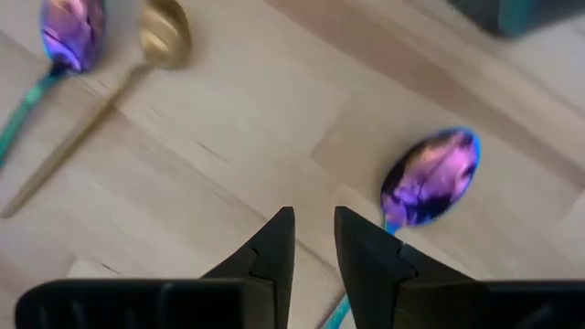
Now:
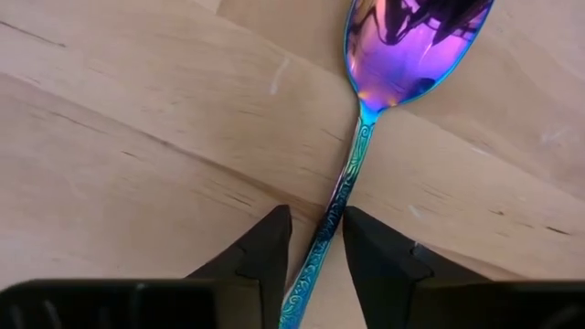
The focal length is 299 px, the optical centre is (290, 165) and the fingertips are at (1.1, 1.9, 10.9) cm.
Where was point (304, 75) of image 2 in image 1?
[352, 199]
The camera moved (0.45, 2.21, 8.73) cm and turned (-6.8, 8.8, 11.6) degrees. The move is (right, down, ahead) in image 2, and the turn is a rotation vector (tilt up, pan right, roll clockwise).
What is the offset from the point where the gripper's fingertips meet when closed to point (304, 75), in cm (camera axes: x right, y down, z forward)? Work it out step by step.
Match in image 1: (352, 199)
Lens distortion: small
Without the rotation = (352, 199) rotated by (6.8, -8.8, -11.6) degrees = (307, 155)
Shift in y = 155 - 75 = 80 px
Pixels from centre = 155 - 165 = -10 px
Depth = (focal length × move down - pixels from centre × move ahead) / shift = (299 × 2.21 - (-10) × 8.73) / 80 = (660.79 - (-87.3)) / 80 = 748.09 / 80 = 9.4 cm
Right of the camera = (x - centre x) × depth / focal length = (304 - 290) × 9.4 / 299 = 0.4 cm
Down from the camera = (y - centre y) × depth / focal length = (75 - 165) × 9.4 / 299 = -2.8 cm
Offset = (right, down, depth) - fingertips = (0.4, -2.8, 9.4) - (1.1, 1.9, 10.9) = (-0.7, -4.7, -1.5) cm
Between the fingers? no
